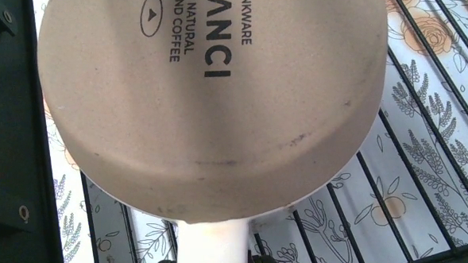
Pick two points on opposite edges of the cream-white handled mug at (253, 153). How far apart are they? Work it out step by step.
Physical span ~ 7.0 cm
Edge pixels: (71, 153), (353, 153)
Span in the image = 353 - 71 = 282 px
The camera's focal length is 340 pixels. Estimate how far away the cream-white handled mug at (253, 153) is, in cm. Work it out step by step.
Depth = focal length * physical span / span in the image = 340 * 7.0 / 282 = 8.4 cm
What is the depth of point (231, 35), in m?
0.082
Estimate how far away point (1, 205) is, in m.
0.114
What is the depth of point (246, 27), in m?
0.082
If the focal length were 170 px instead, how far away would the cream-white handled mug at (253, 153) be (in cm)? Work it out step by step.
Depth = focal length * physical span / span in the image = 170 * 7.0 / 282 = 4.2 cm
